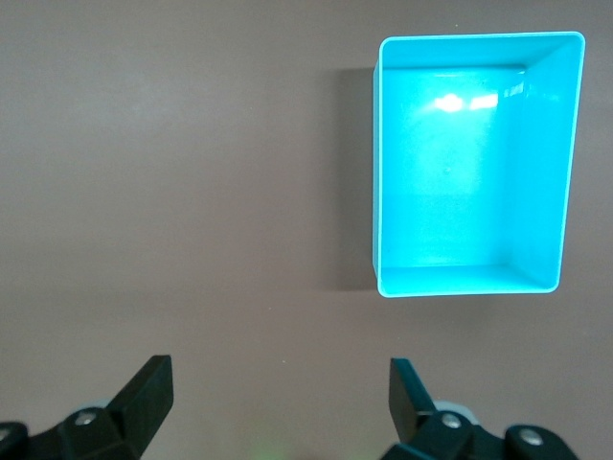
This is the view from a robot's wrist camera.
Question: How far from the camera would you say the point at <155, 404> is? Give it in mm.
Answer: 134 millimetres.

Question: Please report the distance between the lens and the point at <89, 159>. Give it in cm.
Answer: 56.4 centimetres.

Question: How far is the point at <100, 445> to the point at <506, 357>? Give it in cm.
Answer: 67.0 centimetres.

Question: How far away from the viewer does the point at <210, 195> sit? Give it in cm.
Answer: 57.2 centimetres.

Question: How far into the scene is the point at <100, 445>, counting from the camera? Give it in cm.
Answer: 9.4 centimetres.

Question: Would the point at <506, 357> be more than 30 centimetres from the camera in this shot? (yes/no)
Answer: Yes.

